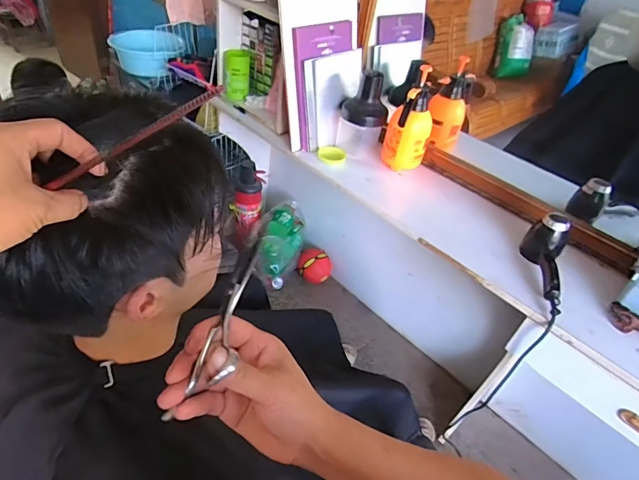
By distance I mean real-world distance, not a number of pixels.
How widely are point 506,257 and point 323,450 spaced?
945 millimetres

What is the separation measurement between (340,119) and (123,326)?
3.551 ft

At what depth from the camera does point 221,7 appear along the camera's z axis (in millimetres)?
1419

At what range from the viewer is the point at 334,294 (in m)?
1.892

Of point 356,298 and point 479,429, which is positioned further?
point 356,298

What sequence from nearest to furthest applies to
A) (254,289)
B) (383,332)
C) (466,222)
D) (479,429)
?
(254,289), (466,222), (479,429), (383,332)

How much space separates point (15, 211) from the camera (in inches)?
8.53

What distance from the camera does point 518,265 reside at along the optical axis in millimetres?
1070

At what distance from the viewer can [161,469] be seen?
416 mm

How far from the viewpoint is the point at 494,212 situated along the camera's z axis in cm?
124.3

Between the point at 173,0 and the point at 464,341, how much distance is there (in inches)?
71.71

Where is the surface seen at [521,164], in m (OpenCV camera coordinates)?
(0.722, -0.270, 1.535)

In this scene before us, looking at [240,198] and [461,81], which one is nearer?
[461,81]

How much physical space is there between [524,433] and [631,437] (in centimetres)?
64.2

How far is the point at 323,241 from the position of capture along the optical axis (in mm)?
2006

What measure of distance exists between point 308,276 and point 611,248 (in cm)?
109.8

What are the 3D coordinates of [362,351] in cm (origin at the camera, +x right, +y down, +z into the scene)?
(16.8, 44.7, 165.4)

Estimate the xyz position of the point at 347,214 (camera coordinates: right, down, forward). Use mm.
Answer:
(120, -109, 1827)

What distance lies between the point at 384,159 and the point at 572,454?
3.706 ft

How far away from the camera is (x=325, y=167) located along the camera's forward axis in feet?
4.289

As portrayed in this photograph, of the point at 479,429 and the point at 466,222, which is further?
the point at 479,429

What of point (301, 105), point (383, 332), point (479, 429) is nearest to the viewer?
point (301, 105)

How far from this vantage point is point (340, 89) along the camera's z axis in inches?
53.06
